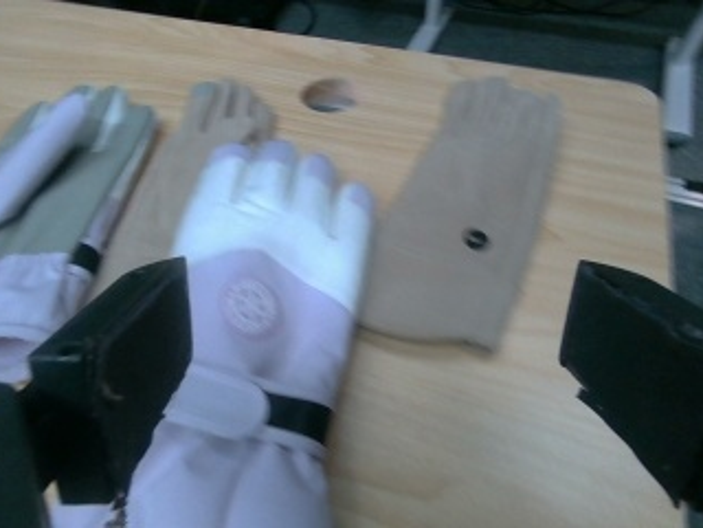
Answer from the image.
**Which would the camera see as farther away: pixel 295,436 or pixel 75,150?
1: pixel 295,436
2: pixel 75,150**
2: pixel 75,150

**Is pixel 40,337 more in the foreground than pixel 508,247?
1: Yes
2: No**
1: Yes

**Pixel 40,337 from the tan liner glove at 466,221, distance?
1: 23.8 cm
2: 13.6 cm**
1: 23.8 cm

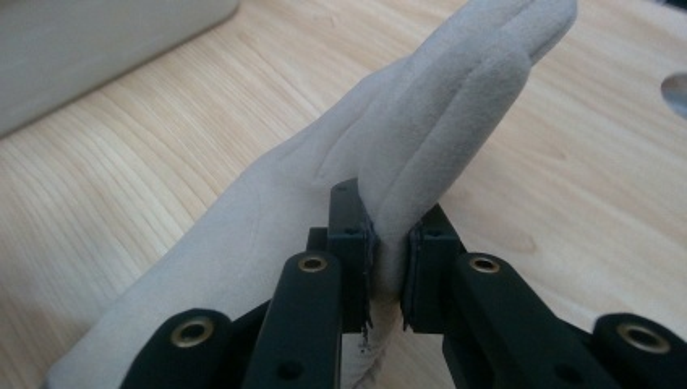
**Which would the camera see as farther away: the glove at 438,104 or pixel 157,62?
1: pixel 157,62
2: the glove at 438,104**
1: pixel 157,62

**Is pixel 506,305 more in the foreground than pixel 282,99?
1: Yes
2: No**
1: Yes

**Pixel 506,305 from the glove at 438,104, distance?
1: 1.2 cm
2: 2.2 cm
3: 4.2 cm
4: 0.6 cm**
3: 4.2 cm

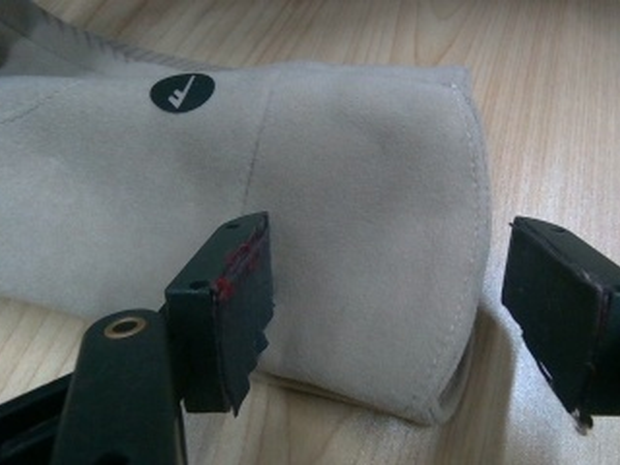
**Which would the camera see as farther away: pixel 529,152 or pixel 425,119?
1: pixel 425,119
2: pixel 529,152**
2: pixel 529,152

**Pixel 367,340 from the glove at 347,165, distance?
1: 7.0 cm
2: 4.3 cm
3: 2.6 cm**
2: 4.3 cm

